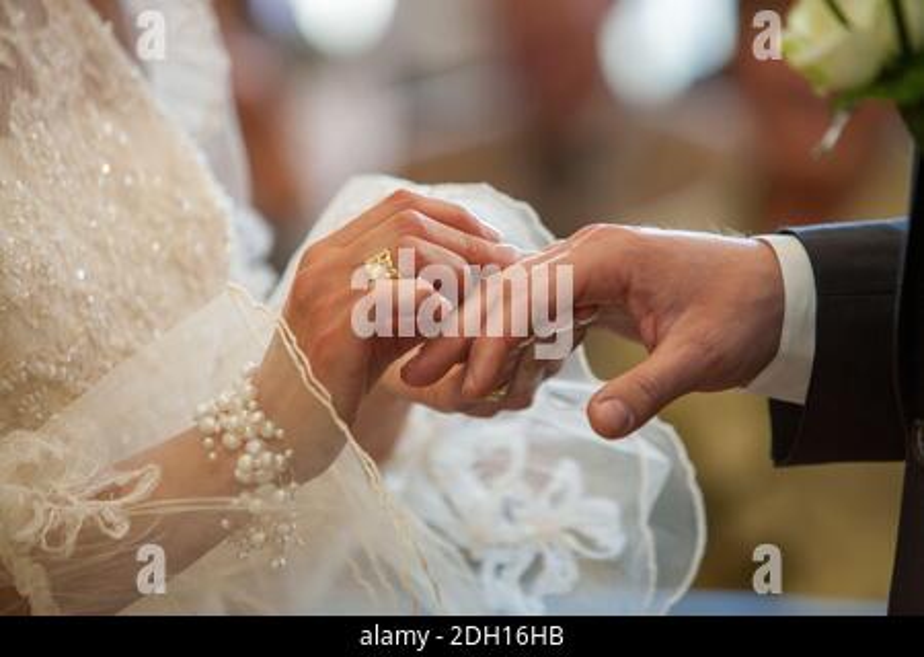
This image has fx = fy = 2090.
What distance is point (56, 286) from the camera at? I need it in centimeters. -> Looking through the camera, point (56, 286) is about 103.2 cm away.
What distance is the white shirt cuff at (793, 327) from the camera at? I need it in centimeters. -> Looking through the camera, the white shirt cuff at (793, 327) is about 97.9 cm away.
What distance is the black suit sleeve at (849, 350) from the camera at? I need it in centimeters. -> Looking through the camera, the black suit sleeve at (849, 350) is about 99.1 cm away.
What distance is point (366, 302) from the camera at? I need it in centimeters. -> Looking through the camera, point (366, 302) is about 95.4 cm away.
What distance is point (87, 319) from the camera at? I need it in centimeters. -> Looking through the camera, point (87, 319) is about 104.5 cm away.
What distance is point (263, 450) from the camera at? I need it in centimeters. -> Looking through the camera, point (263, 450) is about 95.3 cm away.
